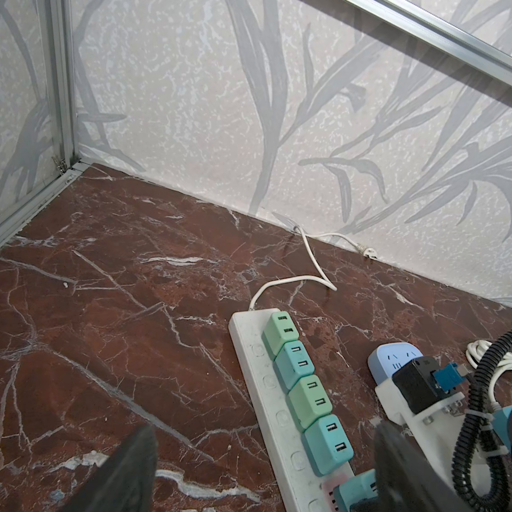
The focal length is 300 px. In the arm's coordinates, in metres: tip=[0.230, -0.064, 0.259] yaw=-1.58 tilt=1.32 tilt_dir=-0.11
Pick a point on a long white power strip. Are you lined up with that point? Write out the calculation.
Long white power strip: at (306, 491)
Where the gripper would land if lowered straight down: below the picture
Error right in the picture ≈ 0.132 m
Error up in the picture ≈ 0.050 m
Picture right, in the arm's axes = (cos(yaw), sin(yaw)) = (cos(-1.58), sin(-1.58)) = (-0.009, -1.000)
Picture up, in the arm's axes = (-sin(yaw), cos(yaw)) = (1.000, -0.009)
Move = error right * picture right + error up * picture up = 0.132 * (-0.009, -1.000) + 0.050 * (1.000, -0.009) = (0.049, -0.132) m
Target = tip + move = (0.230, -0.064) + (0.049, -0.132) = (0.279, -0.196) m
Distance to move = sqrt(0.049^2 + (-0.132)^2) = 0.141 m
Lined up (within 0.02 m)? 0.141 >= 0.02, so no
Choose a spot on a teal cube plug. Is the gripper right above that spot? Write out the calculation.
Teal cube plug: at (324, 438)
Where the gripper would land if lowered straight down: below the picture
Error right in the picture ≈ 0.133 m
Error up in the picture ≈ 0.081 m
Picture right, in the arm's axes = (cos(yaw), sin(yaw)) = (cos(-1.58), sin(-1.58)) = (-0.009, -1.000)
Picture up, in the arm's axes = (-sin(yaw), cos(yaw)) = (1.000, -0.009)
Move = error right * picture right + error up * picture up = 0.133 * (-0.009, -1.000) + 0.081 * (1.000, -0.009) = (0.080, -0.134) m
Target = tip + move = (0.230, -0.064) + (0.080, -0.134) = (0.310, -0.198) m
Distance to move = sqrt(0.080^2 + (-0.134)^2) = 0.156 m
Lined up (within 0.02 m)? 0.156 >= 0.02, so no
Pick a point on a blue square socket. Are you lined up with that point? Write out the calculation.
Blue square socket: at (294, 365)
Where the gripper would land if lowered straight down: below the picture
Error right in the picture ≈ 0.108 m
Error up in the picture ≈ 0.152 m
Picture right, in the arm's axes = (cos(yaw), sin(yaw)) = (cos(-1.58), sin(-1.58)) = (-0.009, -1.000)
Picture up, in the arm's axes = (-sin(yaw), cos(yaw)) = (1.000, -0.009)
Move = error right * picture right + error up * picture up = 0.108 * (-0.009, -1.000) + 0.152 * (1.000, -0.009) = (0.151, -0.109) m
Target = tip + move = (0.230, -0.064) + (0.151, -0.109) = (0.381, -0.173) m
Distance to move = sqrt(0.151^2 + (-0.109)^2) = 0.186 m
Lined up (within 0.02 m)? 0.186 >= 0.02, so no
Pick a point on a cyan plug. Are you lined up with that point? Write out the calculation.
Cyan plug: at (390, 355)
Where the gripper would land if lowered straight down: below the picture
Error right in the picture ≈ 0.296 m
Error up in the picture ≈ 0.228 m
Picture right, in the arm's axes = (cos(yaw), sin(yaw)) = (cos(-1.58), sin(-1.58)) = (-0.009, -1.000)
Picture up, in the arm's axes = (-sin(yaw), cos(yaw)) = (1.000, -0.009)
Move = error right * picture right + error up * picture up = 0.296 * (-0.009, -1.000) + 0.228 * (1.000, -0.009) = (0.225, -0.298) m
Target = tip + move = (0.230, -0.064) + (0.225, -0.298) = (0.455, -0.362) m
Distance to move = sqrt(0.225^2 + (-0.298)^2) = 0.373 m
Lined up (within 0.02 m)? 0.373 >= 0.02, so no
